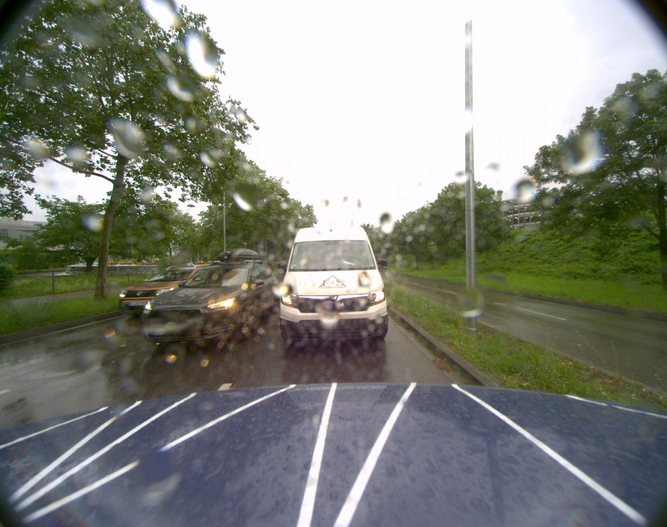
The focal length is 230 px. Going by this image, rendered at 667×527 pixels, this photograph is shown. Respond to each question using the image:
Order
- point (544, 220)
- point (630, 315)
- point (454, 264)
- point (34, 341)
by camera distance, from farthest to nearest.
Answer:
point (454, 264) > point (544, 220) > point (630, 315) > point (34, 341)

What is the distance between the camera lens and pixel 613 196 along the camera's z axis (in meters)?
9.18

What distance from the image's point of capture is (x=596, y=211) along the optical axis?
10.4 m

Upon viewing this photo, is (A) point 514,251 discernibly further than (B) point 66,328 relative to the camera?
Yes

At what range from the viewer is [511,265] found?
24122mm

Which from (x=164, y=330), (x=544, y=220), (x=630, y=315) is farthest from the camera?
(x=544, y=220)

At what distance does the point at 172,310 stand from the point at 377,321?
3616 millimetres

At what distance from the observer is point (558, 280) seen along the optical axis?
53.3ft

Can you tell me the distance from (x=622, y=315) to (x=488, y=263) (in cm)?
2290

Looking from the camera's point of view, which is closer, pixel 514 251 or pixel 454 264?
pixel 514 251

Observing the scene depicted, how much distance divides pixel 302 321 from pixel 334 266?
2647mm

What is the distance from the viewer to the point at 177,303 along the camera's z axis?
4.50m

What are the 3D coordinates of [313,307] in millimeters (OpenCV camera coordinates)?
(-350, 686, 3847)

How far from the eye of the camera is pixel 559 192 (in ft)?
33.7

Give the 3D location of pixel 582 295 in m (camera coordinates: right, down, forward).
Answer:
(11.02, 1.32, 10.43)

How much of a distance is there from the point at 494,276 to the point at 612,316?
1275 cm

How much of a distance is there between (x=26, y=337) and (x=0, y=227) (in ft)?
251

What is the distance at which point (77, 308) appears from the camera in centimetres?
863

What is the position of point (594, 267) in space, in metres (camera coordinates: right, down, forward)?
(17.27, 0.08, 15.59)

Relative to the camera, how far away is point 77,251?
970 inches

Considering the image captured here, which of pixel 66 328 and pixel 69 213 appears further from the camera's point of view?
pixel 69 213

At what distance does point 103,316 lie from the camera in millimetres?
7704

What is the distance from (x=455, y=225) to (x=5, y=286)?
31.6 metres
